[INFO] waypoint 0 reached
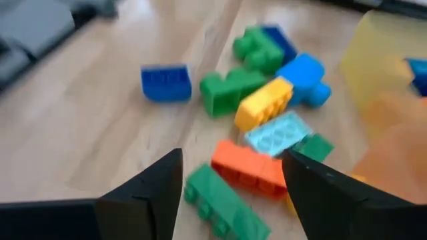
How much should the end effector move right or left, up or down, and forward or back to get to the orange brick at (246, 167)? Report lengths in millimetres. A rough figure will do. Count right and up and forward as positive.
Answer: [13, -33, 42]
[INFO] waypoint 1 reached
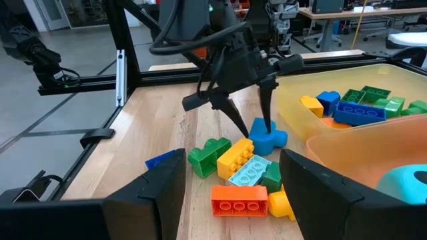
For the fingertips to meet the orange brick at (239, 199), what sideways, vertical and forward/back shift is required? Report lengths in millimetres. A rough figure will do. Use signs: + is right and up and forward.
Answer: [17, -109, 96]
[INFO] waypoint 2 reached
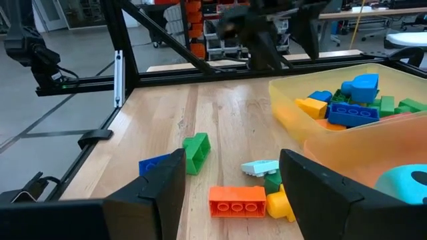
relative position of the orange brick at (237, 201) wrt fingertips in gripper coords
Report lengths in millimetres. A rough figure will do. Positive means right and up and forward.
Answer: [15, -110, 95]
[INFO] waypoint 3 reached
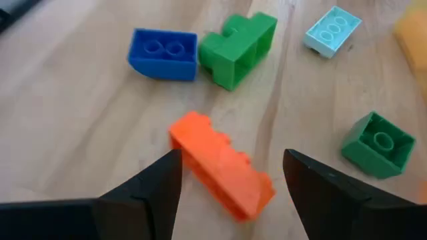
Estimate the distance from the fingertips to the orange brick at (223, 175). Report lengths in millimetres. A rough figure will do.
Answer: 11
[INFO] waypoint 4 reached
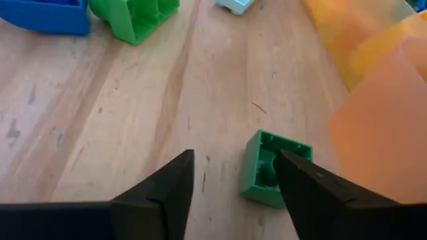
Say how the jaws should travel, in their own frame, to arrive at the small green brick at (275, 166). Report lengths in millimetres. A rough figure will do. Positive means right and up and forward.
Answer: [18, -1, -7]
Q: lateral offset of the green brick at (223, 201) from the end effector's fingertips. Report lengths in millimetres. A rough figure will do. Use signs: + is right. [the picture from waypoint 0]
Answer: -5
